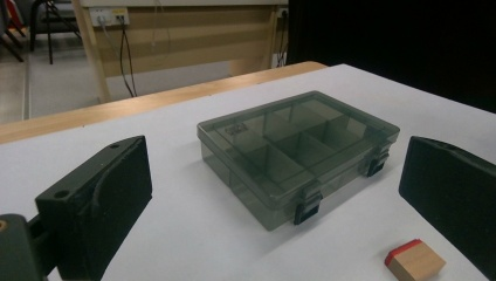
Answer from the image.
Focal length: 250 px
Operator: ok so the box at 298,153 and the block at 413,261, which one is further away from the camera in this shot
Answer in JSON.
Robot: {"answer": "box"}
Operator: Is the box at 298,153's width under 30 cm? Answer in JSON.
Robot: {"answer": true}
